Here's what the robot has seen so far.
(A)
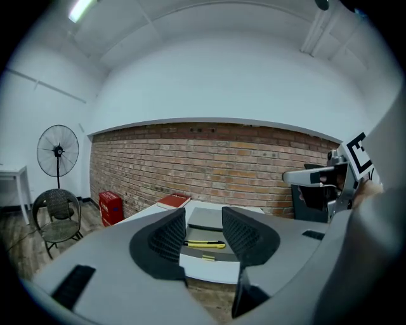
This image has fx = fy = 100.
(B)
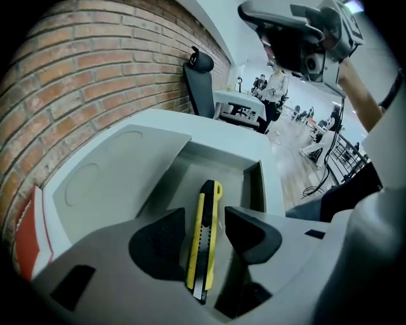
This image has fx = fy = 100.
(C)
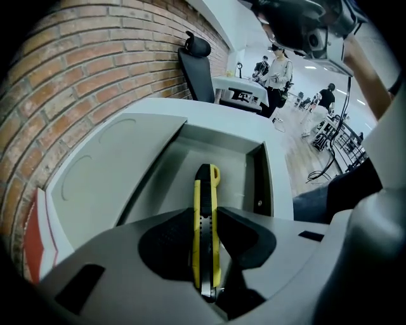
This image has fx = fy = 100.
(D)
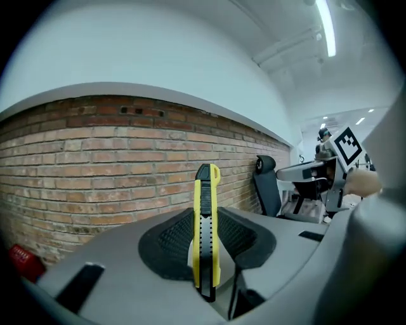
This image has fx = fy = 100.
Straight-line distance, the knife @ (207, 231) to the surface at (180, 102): 0.542 m.
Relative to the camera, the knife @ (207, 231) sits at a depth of 0.096 m.
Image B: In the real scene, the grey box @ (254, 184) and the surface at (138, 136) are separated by 0.244 m, point to point.
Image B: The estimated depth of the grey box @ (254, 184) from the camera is 0.170 m.
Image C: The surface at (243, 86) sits 1.021 m from the camera.
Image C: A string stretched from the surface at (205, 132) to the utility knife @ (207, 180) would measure 0.095 m.
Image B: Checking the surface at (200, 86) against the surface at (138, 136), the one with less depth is the surface at (138, 136).
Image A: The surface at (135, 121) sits 0.794 m from the camera.
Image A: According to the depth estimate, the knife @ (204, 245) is 0.297 m from the camera.
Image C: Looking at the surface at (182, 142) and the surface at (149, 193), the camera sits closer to the surface at (149, 193).
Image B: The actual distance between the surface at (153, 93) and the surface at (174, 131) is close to 0.345 m.
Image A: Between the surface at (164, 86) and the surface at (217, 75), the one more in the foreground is the surface at (217, 75).
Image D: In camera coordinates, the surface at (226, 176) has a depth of 0.669 m.
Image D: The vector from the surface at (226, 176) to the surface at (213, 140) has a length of 0.271 m.
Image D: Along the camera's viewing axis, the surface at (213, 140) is 0.622 m out.
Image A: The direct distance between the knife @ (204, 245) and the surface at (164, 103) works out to 1.004 m.
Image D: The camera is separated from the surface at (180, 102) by 0.448 m.
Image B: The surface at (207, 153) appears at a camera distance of 0.195 m.
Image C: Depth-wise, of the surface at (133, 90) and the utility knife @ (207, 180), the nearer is the utility knife @ (207, 180).
